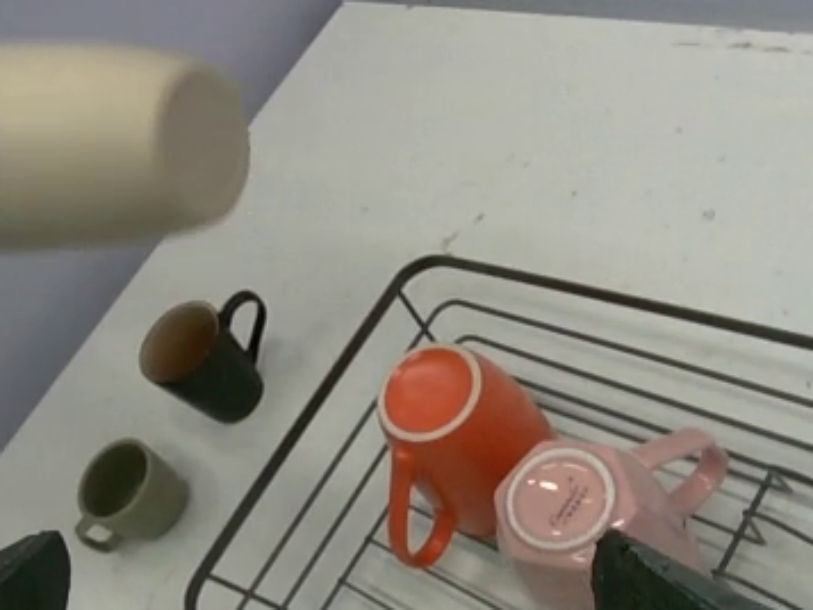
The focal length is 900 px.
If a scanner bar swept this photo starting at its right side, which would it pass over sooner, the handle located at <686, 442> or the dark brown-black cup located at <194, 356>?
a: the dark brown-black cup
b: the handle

b: the handle

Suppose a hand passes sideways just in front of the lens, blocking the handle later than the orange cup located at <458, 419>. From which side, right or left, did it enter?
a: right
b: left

b: left

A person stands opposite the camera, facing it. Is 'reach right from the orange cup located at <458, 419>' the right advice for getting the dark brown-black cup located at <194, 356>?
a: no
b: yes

b: yes

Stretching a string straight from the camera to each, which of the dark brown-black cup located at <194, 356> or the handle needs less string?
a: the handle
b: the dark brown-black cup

a: the handle

